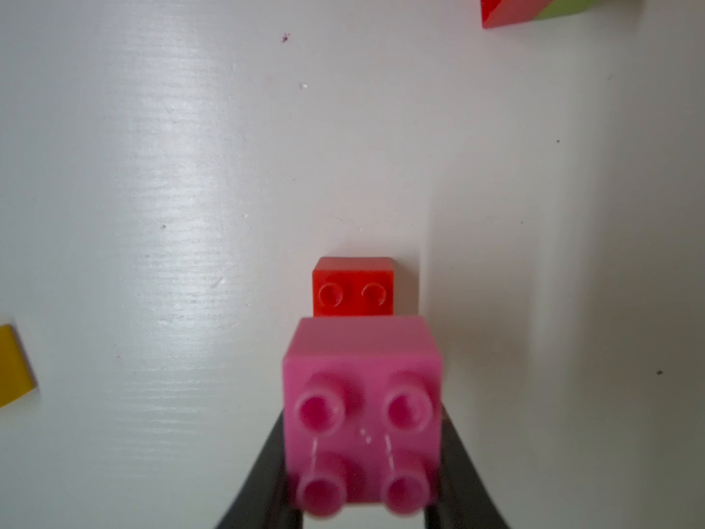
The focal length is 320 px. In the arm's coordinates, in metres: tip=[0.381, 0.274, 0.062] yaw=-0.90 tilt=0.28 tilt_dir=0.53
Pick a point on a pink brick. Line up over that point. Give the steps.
Pink brick: at (363, 376)
Where the gripper would land: (360, 421)
Gap right in the picture ~ -0.001 m
Gap up in the picture ~ 0.030 m
Picture right, in the arm's axes = (cos(yaw), sin(yaw)) = (cos(-0.90), sin(-0.90)) = (0.622, -0.783)
Picture up, in the arm's axes = (-sin(yaw), cos(yaw)) = (0.783, 0.622)
Move = gap right * picture right + gap up * picture up = -0.001 * (0.622, -0.783) + 0.030 * (0.783, 0.622) = (0.023, 0.019) m
Target = tip + move = (0.381, 0.274) + (0.023, 0.019) = (0.404, 0.293) m
Length of the move = sqrt(0.023**2 + 0.019**2) = 0.030 m
Lined up before the move (within 0.02 m)? 0.030 >= 0.02, so no
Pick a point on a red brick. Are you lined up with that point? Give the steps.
Red brick: at (353, 286)
Where the gripper would land: (360, 421)
Gap right in the picture ~ -0.002 m
Gap up in the picture ~ 0.028 m
Picture right, in the arm's axes = (cos(yaw), sin(yaw)) = (cos(-0.90), sin(-0.90)) = (0.622, -0.783)
Picture up, in the arm's axes = (-sin(yaw), cos(yaw)) = (0.783, 0.622)
Move = gap right * picture right + gap up * picture up = -0.002 * (0.622, -0.783) + 0.028 * (0.783, 0.622) = (0.021, 0.019) m
Target = tip + move = (0.381, 0.274) + (0.021, 0.019) = (0.402, 0.293) m
Length of the move = sqrt(0.021**2 + 0.019**2) = 0.028 m
Lined up (within 0.02 m)? 0.028 >= 0.02, so no
